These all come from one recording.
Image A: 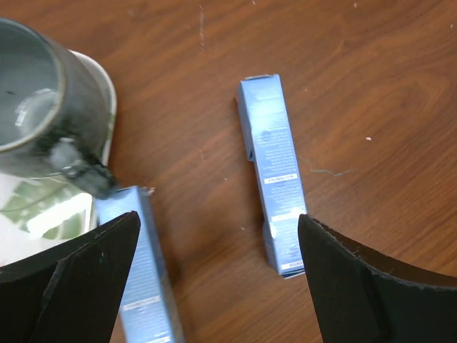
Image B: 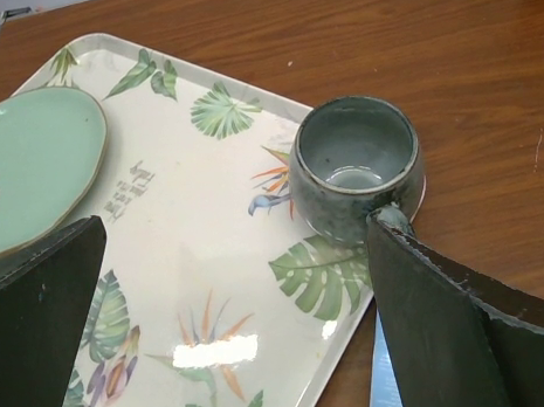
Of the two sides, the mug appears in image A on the left.
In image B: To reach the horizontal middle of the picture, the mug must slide left.
